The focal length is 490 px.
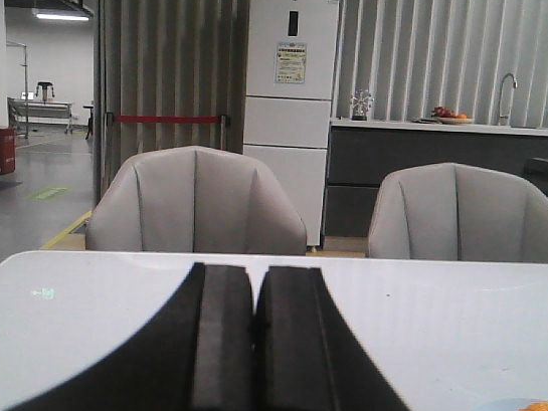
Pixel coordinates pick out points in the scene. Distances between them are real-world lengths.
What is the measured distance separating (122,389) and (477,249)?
118.9 cm

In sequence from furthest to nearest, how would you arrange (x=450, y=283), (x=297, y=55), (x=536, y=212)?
1. (x=297, y=55)
2. (x=536, y=212)
3. (x=450, y=283)

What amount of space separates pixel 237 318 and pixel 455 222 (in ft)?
3.810

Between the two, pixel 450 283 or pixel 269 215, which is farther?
pixel 269 215

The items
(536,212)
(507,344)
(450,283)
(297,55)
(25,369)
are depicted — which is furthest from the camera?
(297,55)

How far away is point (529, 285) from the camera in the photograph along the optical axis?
865 millimetres

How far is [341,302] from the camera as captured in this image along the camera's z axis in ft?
2.406

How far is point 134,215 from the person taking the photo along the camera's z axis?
3.682 ft

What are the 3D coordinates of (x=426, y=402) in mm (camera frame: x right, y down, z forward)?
(151, 195, 504)

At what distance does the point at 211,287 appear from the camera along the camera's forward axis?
0.340ft

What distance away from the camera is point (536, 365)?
0.593 meters

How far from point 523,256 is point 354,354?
116.9 cm

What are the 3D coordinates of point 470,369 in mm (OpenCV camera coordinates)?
(220, 184, 573)

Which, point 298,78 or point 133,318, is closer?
point 133,318

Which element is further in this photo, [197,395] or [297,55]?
[297,55]

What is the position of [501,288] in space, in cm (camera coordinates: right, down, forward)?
(37.5, 13.7, 83.9)

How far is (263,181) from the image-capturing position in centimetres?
120.4

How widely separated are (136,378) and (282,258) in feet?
2.799

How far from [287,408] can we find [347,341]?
0.068 feet

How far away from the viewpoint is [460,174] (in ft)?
3.943

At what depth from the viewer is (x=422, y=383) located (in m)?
0.538

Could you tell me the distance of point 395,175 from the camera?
118.7cm
